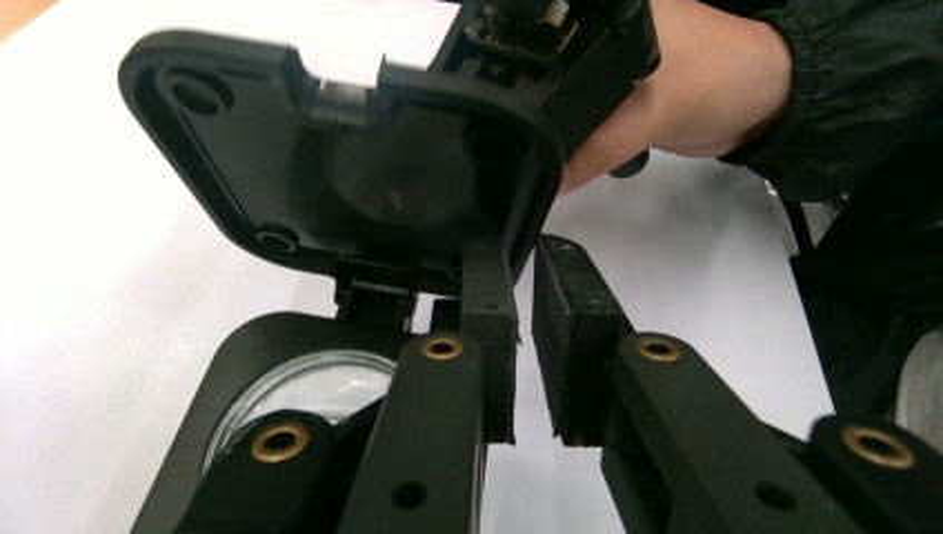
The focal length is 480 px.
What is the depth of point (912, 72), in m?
0.177
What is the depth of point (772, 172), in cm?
21.5
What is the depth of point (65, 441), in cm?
18.0
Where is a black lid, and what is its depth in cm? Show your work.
Location: (334, 172)
Opposite edges: (150, 134), (549, 202)
Size in pixels = sqrt((549 - 150)^2 + (202 - 134)^2) = 405 px
Actual size: about 8.4 cm
Distance = focal length * actual size / size in pixels = 480 * 8.4 / 405 = 10.0 cm
